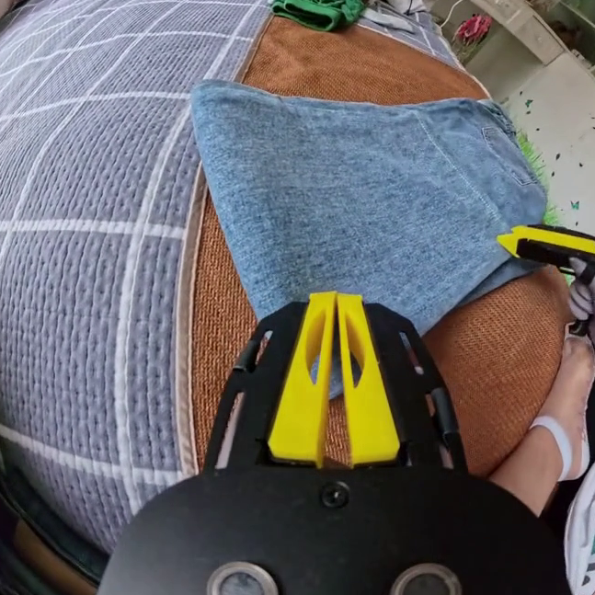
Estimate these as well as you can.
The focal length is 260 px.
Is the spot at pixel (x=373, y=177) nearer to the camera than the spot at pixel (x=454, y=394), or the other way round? Looking at the spot at pixel (x=454, y=394) and the spot at pixel (x=373, y=177), what sits nearer the lens is the spot at pixel (x=454, y=394).
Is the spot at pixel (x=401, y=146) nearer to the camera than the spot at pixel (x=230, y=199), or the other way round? Looking at the spot at pixel (x=230, y=199) and the spot at pixel (x=401, y=146), what sits nearer the lens is the spot at pixel (x=230, y=199).
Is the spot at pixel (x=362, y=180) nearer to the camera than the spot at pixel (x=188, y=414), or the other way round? Looking at the spot at pixel (x=188, y=414) and the spot at pixel (x=362, y=180), what sits nearer the lens is the spot at pixel (x=188, y=414).
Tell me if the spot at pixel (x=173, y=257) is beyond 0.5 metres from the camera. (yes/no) No
